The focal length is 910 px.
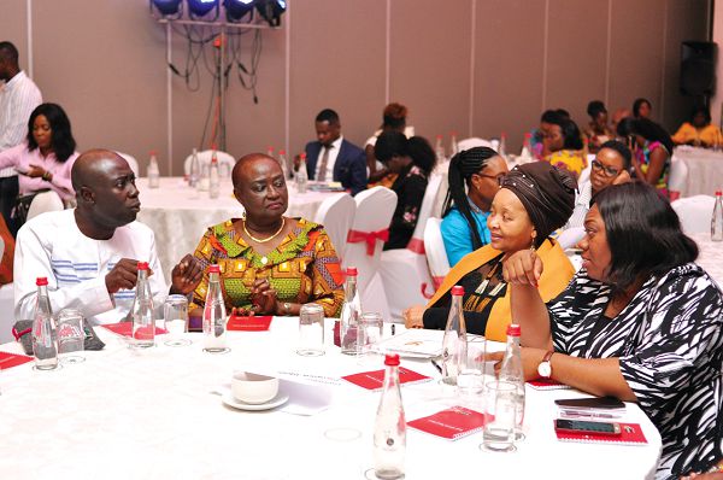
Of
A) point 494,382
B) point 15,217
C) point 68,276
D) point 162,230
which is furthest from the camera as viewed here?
point 15,217

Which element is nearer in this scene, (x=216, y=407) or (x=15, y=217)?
(x=216, y=407)

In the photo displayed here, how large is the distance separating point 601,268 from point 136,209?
179 centimetres

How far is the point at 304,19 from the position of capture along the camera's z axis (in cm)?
989

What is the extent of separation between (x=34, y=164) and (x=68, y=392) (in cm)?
490

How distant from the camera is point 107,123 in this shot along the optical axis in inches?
339

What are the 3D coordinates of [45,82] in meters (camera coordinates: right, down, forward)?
(-2.86, -1.42, 8.23)

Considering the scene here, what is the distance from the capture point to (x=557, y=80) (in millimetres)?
12945

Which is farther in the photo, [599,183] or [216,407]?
[599,183]

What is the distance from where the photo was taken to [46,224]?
10.9ft

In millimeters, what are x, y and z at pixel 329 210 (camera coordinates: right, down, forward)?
(-178, -165, 5074)

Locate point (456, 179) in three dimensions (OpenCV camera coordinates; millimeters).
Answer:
(434, -279, 4164)

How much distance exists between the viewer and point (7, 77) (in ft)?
25.2

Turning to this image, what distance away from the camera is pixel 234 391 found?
7.00ft

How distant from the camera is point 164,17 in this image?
28.7ft

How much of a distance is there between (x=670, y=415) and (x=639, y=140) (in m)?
6.47

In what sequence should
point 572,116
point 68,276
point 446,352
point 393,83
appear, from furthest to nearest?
point 572,116, point 393,83, point 68,276, point 446,352

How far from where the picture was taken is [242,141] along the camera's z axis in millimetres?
9516

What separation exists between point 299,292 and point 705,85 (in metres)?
12.3

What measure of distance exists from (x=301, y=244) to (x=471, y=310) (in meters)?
0.74

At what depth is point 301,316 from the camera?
8.83 feet

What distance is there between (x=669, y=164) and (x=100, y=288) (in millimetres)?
6435
